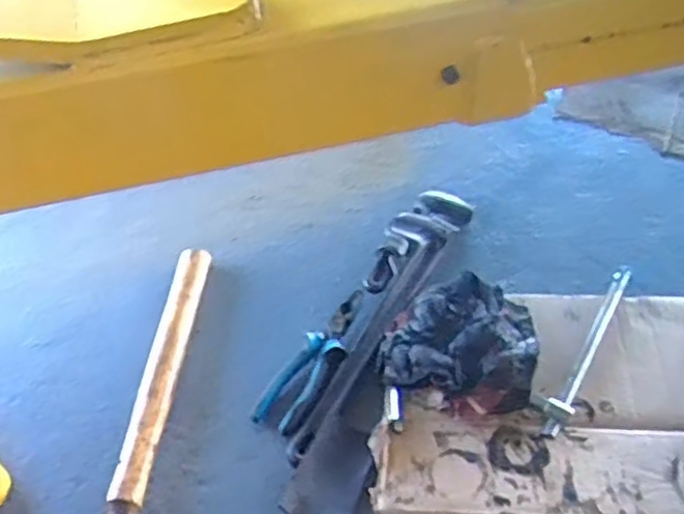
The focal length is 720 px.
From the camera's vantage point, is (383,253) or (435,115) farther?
(383,253)

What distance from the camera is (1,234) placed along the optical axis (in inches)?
38.99

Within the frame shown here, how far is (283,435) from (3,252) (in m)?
0.496

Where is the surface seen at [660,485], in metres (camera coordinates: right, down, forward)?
(0.305, 0.219, 0.693)

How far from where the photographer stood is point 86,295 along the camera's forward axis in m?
0.910

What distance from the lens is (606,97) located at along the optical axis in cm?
112.6

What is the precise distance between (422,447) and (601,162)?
1.695 ft

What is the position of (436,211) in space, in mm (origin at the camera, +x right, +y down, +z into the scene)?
(123, -59, 940)

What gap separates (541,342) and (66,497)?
522 millimetres

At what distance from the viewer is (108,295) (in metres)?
0.907

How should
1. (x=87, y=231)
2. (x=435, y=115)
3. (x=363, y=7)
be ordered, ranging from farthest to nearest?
1. (x=87, y=231)
2. (x=435, y=115)
3. (x=363, y=7)

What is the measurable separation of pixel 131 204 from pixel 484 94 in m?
0.623

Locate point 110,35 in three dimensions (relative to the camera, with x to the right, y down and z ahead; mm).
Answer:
(-148, -141, 455)

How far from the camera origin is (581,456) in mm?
718

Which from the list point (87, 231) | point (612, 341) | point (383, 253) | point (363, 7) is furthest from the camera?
point (87, 231)

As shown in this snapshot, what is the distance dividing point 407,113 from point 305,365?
1.163 ft

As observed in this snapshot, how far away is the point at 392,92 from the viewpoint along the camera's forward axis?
20.83 inches

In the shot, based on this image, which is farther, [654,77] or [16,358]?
[654,77]

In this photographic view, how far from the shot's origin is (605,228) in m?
0.934

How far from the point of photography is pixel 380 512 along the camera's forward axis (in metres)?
0.691

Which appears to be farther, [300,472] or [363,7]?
[300,472]

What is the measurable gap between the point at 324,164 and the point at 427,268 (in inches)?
10.20

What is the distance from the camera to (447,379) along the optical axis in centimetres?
74.5
